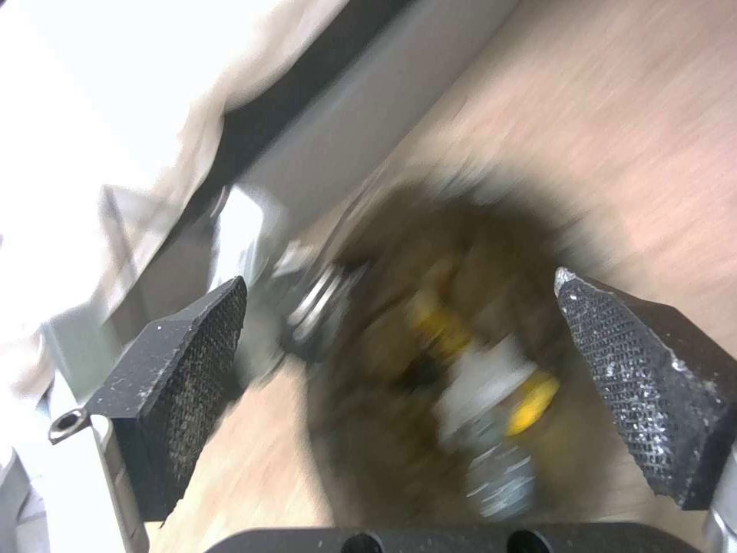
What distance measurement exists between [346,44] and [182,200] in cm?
36.7

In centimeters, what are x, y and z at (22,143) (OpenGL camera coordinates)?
(-50.5, 14.7, -54.1)

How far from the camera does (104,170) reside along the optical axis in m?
0.59

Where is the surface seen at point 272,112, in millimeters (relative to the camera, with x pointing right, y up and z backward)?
(-177, 229, -688)

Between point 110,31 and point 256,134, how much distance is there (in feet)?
0.78

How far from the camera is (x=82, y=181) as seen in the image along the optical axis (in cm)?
58.3

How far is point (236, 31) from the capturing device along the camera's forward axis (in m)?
0.59

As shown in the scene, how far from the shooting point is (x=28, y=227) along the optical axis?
58.3 centimetres

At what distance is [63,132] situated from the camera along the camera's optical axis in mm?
552

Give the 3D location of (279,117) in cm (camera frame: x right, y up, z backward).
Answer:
(-16.6, 22.5, -69.7)

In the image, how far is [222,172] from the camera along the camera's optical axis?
68.9cm

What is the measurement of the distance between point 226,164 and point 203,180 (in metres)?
0.05

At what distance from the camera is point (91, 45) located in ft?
1.77

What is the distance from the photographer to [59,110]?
1.782 ft

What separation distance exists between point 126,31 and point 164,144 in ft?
0.42

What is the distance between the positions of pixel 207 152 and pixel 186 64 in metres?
0.11

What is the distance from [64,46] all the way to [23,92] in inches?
2.99

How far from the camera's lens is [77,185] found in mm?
583
